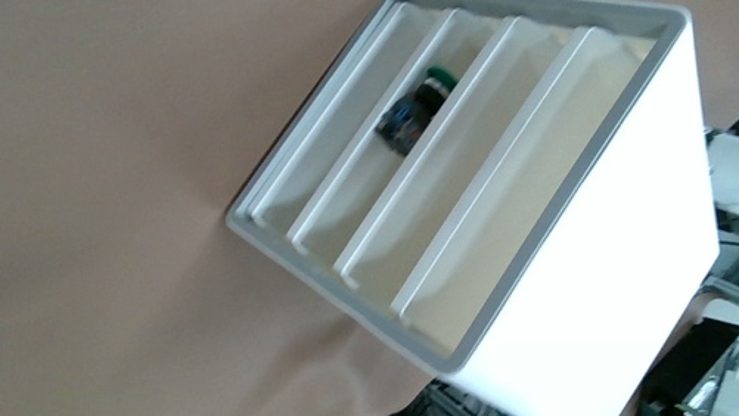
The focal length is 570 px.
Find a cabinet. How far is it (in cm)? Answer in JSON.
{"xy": [592, 235], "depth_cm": 38.4}
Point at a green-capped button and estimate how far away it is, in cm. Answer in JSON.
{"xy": [415, 109], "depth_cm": 48.6}
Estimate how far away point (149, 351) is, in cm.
54.7
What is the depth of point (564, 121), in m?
0.398
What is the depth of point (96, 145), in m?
0.440
